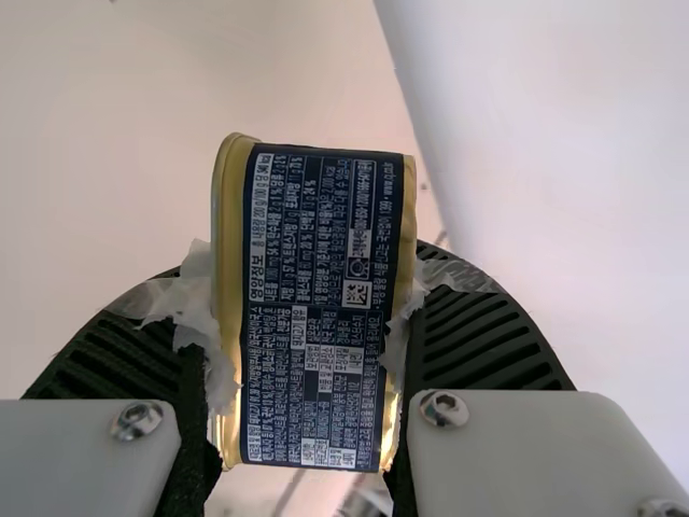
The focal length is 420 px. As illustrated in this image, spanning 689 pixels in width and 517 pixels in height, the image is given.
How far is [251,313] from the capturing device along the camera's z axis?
0.102 m

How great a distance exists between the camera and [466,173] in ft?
2.245

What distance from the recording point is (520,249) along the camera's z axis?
75.6 centimetres

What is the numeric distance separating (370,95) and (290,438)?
0.466 meters

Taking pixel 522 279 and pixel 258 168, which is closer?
pixel 258 168

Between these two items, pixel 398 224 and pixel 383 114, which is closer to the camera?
pixel 398 224

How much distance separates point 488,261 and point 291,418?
0.809 m

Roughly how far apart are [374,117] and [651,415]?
0.939 metres

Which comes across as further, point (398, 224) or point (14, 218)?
point (14, 218)

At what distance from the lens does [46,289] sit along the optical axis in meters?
0.297

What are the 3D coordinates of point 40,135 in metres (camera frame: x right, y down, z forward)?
(-0.192, -0.073, 0.262)

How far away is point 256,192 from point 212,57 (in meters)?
0.286

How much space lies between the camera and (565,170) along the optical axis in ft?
1.831

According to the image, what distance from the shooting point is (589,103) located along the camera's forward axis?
0.461 metres

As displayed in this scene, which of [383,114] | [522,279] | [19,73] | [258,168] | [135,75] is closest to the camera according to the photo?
[258,168]

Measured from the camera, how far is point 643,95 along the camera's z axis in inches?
16.54

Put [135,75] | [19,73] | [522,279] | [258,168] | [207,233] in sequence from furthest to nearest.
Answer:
[522,279] > [207,233] > [135,75] > [19,73] > [258,168]

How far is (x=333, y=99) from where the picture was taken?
45.8 centimetres

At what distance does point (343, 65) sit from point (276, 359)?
41.6 cm

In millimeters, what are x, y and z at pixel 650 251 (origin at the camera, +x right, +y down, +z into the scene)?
(427, 0, 579)

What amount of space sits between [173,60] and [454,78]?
36.4 cm

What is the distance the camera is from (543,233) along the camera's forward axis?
68.4 centimetres

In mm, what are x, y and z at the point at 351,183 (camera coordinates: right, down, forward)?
(2, -16, 99)
